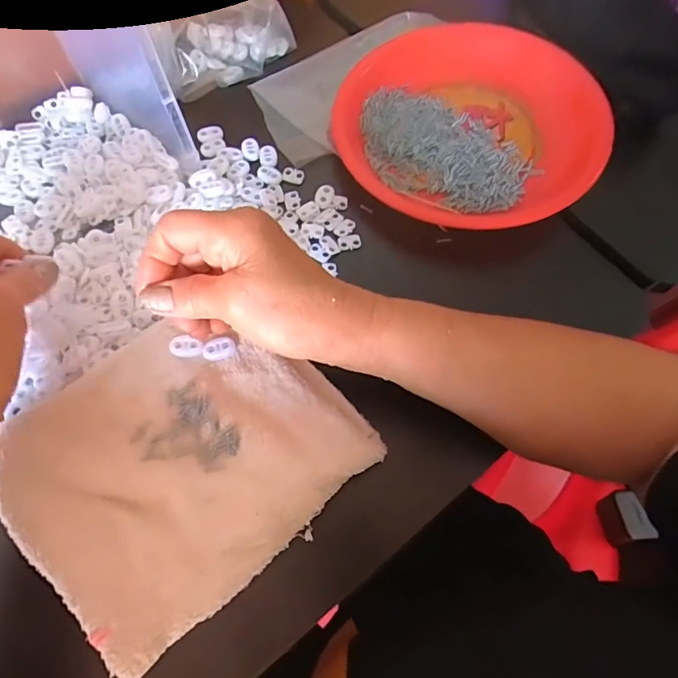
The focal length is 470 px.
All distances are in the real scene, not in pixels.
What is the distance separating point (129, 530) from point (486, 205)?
342mm

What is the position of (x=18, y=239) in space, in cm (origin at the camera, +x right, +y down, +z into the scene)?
(-24.1, -7.5, 35.0)

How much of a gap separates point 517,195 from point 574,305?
11.9 cm

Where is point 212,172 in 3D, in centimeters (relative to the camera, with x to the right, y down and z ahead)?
(-10.3, -13.5, 37.8)

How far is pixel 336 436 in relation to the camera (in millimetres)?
290

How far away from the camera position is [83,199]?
36.0 cm

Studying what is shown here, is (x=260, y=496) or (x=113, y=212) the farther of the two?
(x=113, y=212)

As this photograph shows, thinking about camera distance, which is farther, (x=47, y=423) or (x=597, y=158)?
(x=597, y=158)

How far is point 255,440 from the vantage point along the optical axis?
28.8cm

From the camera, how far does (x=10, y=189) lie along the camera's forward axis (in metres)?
0.372

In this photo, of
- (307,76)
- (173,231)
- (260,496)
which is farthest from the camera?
(307,76)

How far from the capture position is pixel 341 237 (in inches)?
14.78

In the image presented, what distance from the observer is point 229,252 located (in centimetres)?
23.3

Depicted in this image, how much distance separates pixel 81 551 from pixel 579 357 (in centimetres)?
30.1

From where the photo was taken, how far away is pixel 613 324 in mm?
405

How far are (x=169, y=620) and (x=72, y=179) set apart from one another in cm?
32.5

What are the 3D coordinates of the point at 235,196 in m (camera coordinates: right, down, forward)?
(-0.085, -0.117, 0.382)

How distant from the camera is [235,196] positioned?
382 mm

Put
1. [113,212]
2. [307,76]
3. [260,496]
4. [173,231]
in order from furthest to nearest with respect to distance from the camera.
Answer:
[307,76] > [113,212] > [260,496] > [173,231]

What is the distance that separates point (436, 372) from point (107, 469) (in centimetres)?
20.5

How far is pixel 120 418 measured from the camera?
29.7cm

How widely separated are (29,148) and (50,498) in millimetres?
294

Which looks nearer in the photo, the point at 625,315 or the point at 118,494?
the point at 118,494
